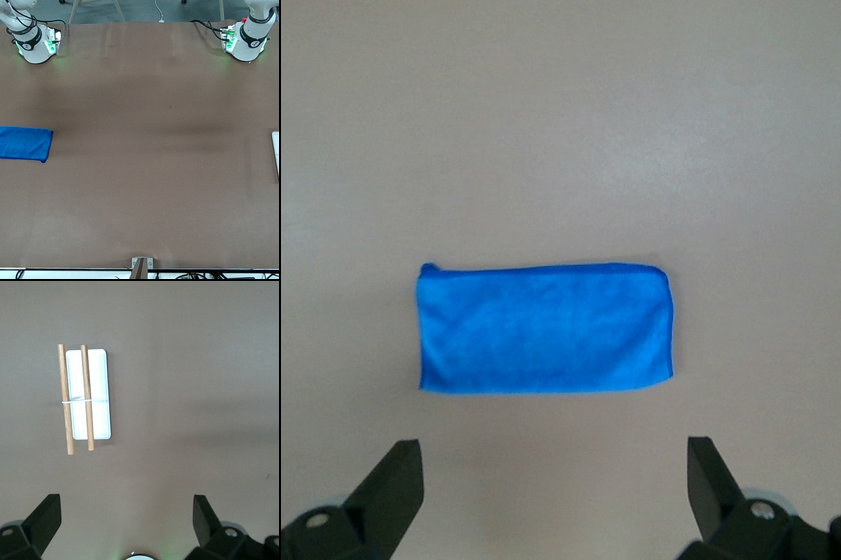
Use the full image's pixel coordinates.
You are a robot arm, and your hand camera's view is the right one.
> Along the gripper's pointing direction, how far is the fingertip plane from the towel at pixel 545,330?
Something like 0.361 meters.
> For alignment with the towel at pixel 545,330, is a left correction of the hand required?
yes
